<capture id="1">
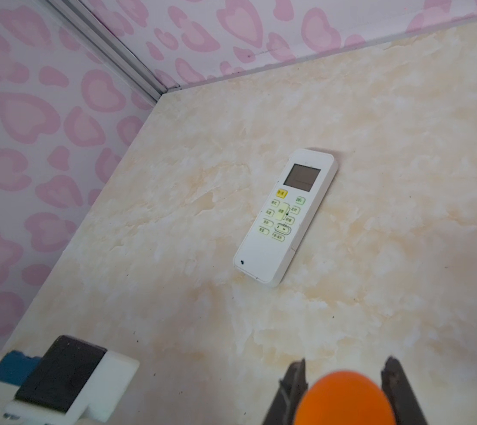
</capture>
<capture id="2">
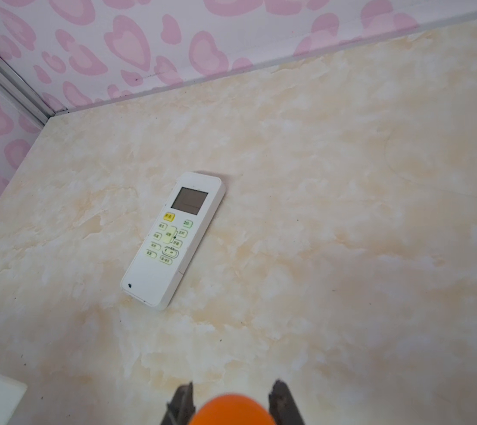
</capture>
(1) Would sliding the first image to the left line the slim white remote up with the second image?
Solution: yes
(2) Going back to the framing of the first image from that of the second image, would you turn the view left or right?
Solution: left
